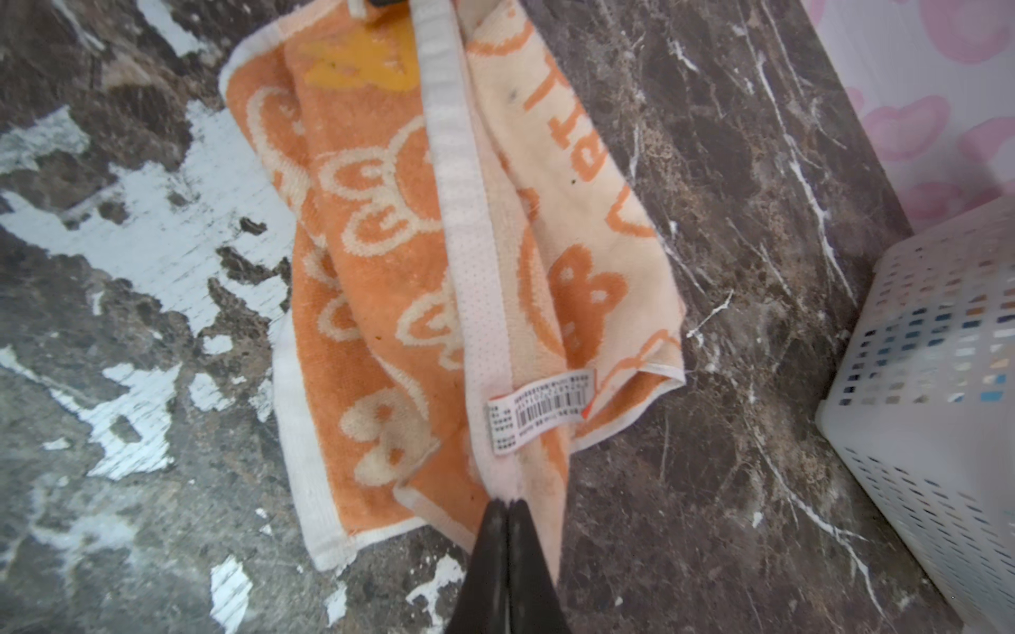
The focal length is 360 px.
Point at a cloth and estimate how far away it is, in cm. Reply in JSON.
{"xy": [389, 465], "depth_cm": 15.2}
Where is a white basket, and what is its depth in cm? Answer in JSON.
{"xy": [917, 412], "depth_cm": 21.0}
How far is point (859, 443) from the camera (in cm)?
23.9
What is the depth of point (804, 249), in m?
0.285
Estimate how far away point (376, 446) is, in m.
0.148
